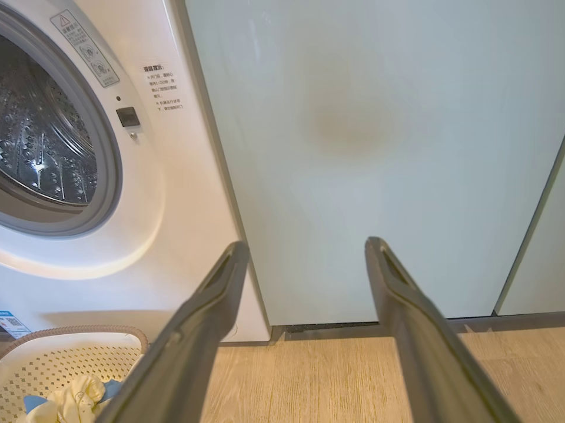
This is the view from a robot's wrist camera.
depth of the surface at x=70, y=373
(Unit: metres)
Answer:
Approximately 0.577 m.
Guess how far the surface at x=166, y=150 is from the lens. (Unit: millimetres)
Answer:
Approximately 369 mm.
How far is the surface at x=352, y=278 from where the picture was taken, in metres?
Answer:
Approximately 0.467 m.
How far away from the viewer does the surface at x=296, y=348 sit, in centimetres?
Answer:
Approximately 60.1 cm.
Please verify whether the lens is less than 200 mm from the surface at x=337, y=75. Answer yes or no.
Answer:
No.
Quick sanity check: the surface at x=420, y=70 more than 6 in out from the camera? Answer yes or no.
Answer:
Yes.
